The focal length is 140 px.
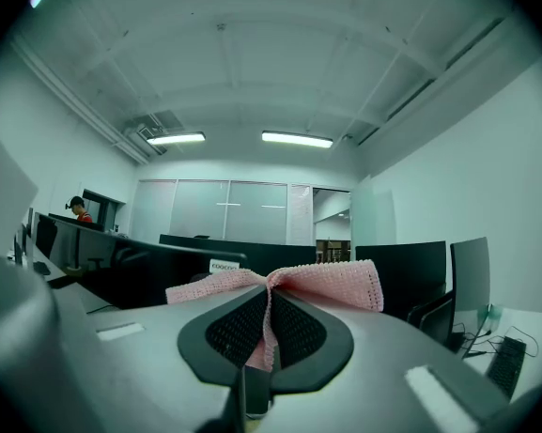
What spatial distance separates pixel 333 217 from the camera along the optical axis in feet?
9.45

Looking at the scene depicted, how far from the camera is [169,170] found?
2.72m

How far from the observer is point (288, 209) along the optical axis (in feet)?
8.91

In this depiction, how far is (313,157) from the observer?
9.669 ft

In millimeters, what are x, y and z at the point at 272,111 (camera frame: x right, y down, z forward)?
(34, -2094, 2434)

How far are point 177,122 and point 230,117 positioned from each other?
4.277ft

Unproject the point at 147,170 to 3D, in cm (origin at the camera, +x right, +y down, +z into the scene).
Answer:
(-296.8, -110.9, 269.4)

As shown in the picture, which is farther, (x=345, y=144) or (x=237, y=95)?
(x=345, y=144)

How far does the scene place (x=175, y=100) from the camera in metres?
1.84

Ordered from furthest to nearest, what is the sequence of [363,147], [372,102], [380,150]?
[363,147]
[380,150]
[372,102]

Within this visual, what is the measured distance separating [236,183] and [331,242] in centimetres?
233.6

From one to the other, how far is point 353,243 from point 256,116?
10.876 ft

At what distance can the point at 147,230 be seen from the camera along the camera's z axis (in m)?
2.47

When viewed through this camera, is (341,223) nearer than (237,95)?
No

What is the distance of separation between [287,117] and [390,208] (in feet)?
8.65

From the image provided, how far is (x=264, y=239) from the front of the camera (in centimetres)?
259.4

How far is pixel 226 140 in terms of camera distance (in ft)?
9.52

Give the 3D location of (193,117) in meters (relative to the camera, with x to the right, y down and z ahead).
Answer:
(-1.721, -2.173, 2.516)

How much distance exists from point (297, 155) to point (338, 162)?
99.2 cm

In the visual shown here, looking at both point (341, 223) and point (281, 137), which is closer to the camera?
point (281, 137)

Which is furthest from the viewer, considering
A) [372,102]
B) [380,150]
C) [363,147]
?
[363,147]

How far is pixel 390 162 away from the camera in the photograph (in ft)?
6.67

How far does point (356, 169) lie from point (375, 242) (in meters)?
1.83
